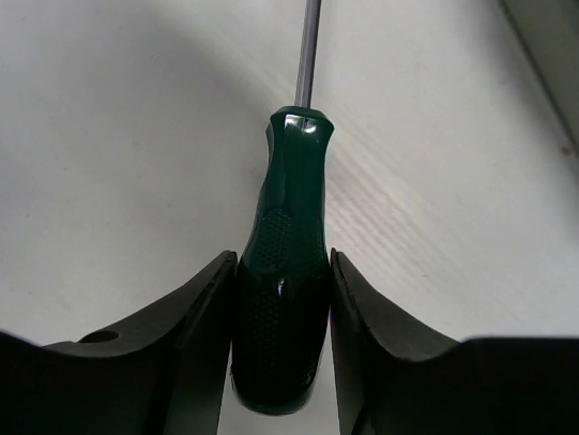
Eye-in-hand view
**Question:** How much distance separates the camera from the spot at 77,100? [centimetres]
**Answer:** About 25.1 centimetres

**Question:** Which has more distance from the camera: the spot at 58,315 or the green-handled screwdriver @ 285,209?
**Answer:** The spot at 58,315

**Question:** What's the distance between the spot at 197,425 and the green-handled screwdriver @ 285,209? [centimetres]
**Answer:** About 6.5 centimetres

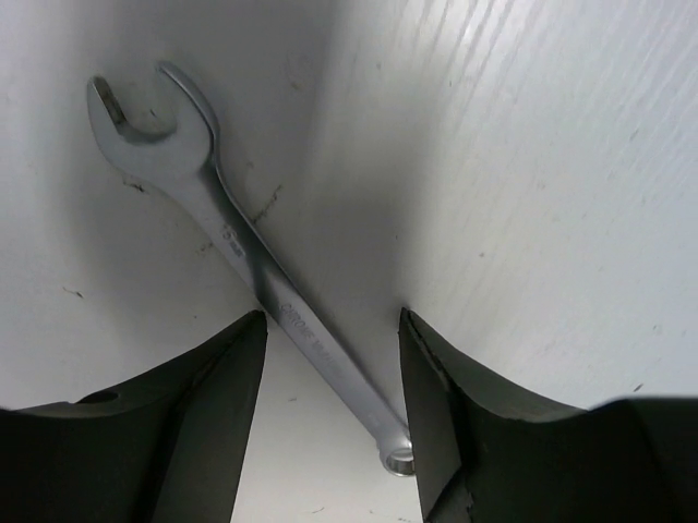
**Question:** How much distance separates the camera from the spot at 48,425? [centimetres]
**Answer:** About 4.4 centimetres

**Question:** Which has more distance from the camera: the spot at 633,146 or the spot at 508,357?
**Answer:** The spot at 508,357

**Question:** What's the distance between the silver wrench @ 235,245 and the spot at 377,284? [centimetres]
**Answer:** About 4.7 centimetres

